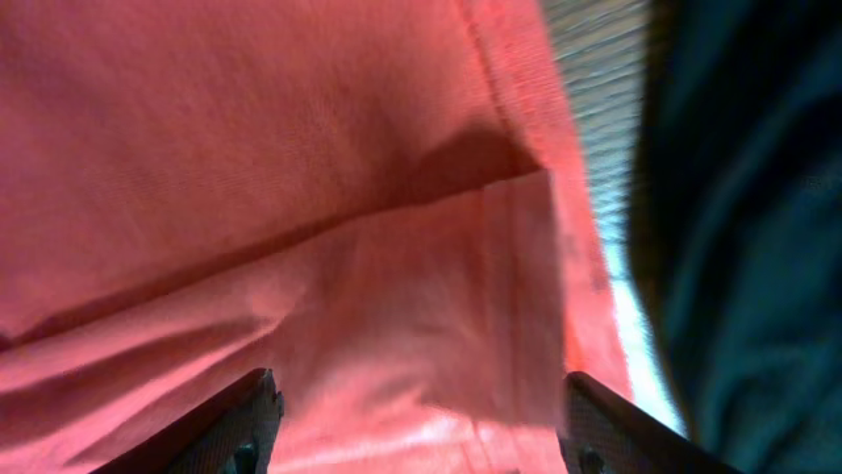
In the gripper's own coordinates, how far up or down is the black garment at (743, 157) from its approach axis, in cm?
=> up: 4.9 cm
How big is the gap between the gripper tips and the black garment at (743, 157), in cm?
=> 8.5 cm
